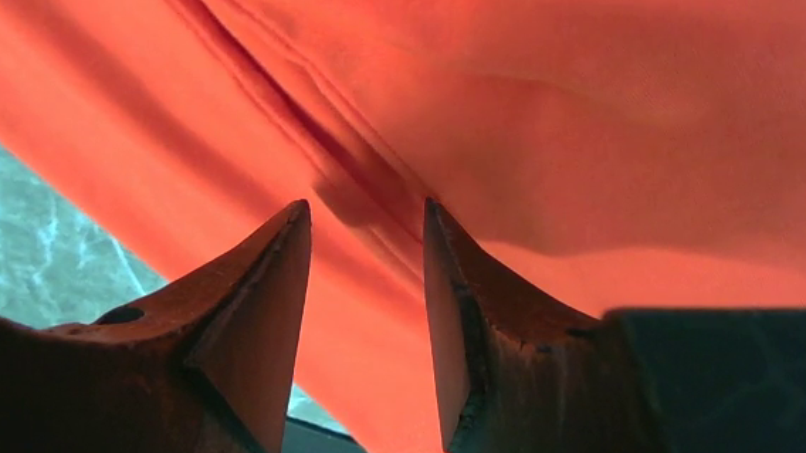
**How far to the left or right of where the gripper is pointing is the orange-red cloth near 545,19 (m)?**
Right: 0.038 meters

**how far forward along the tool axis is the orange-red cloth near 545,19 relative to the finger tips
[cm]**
1.2 centimeters

